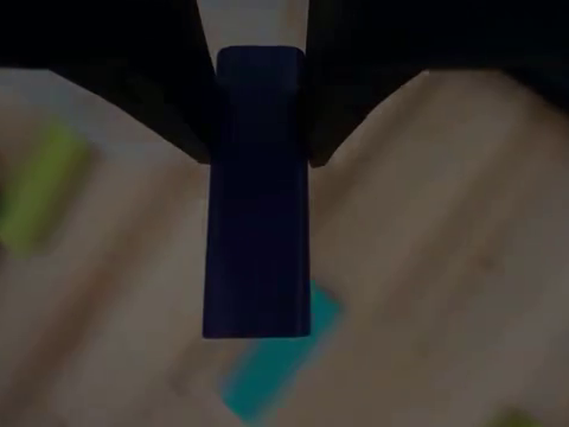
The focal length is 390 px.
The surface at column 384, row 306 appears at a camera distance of 8.2 inches.
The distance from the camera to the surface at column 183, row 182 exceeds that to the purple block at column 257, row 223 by 5.3 inches.
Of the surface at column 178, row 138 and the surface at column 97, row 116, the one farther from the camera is the surface at column 97, row 116.
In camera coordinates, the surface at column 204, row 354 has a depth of 8.4 inches.
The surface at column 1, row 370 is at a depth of 8.7 inches.
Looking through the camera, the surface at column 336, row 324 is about 8.2 inches away.
